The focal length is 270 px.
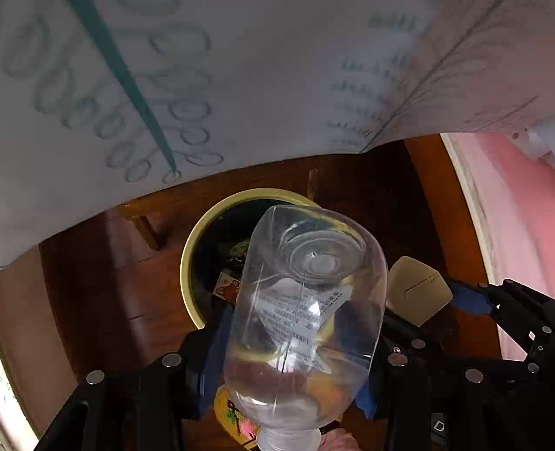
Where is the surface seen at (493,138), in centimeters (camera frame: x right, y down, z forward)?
(33.0, -14.2, 29.8)

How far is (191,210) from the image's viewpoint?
619 millimetres

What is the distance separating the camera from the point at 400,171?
28.22 inches

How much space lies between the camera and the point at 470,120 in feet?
0.382

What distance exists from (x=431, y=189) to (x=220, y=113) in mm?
590

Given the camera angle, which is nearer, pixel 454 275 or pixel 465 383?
pixel 465 383

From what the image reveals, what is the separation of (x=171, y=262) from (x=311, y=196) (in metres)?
0.370

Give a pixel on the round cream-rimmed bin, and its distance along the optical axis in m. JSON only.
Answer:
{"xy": [188, 267], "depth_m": 0.349}

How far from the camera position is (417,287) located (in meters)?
0.146

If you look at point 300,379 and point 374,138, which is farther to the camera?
point 374,138

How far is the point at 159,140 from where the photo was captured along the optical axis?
7.1cm

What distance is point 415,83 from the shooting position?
7.2 cm

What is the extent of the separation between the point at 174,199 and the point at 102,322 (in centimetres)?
38.8

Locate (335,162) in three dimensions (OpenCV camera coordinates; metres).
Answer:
(0.152, -0.168, 0.688)

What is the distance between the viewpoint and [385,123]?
103mm

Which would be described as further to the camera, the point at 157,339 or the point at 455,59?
the point at 157,339

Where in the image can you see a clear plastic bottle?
(306, 319)

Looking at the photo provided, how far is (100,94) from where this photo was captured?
4.2 centimetres

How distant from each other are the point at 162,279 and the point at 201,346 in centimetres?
56.3
